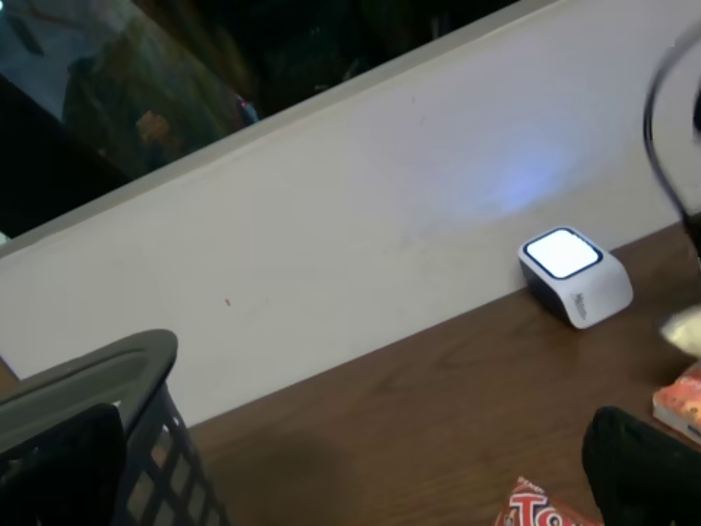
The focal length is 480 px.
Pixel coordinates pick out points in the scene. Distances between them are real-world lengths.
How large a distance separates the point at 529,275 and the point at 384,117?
284mm

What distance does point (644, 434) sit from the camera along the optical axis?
0.077 meters

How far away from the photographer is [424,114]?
618 mm

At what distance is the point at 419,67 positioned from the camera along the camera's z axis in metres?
0.598

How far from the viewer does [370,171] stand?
0.638 metres

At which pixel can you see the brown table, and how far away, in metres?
(435, 425), 0.535 metres

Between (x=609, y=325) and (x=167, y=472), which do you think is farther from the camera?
(x=609, y=325)

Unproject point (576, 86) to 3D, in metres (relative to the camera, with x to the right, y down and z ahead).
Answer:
(0.296, -0.231, 0.619)

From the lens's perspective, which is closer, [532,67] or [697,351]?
[697,351]

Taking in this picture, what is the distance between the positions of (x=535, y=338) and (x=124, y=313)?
1.852 feet

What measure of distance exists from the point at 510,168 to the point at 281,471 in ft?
1.619

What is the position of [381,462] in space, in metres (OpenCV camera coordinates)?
(0.035, 0.219, 0.521)

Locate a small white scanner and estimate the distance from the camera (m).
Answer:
[577, 275], 0.564 m

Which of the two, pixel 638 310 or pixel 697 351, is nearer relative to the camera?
pixel 697 351

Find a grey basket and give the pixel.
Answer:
(130, 425)

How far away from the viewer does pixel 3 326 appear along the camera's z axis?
0.673 meters

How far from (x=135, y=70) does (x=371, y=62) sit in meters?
0.336

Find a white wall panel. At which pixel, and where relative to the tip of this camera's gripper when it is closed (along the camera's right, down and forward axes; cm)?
[362,219], offset (1.8, -9.3, 56.4)

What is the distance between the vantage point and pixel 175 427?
0.300 meters

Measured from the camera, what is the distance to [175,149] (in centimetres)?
70.5

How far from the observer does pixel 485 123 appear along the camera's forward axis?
0.627m

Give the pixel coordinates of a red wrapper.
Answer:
(538, 513)
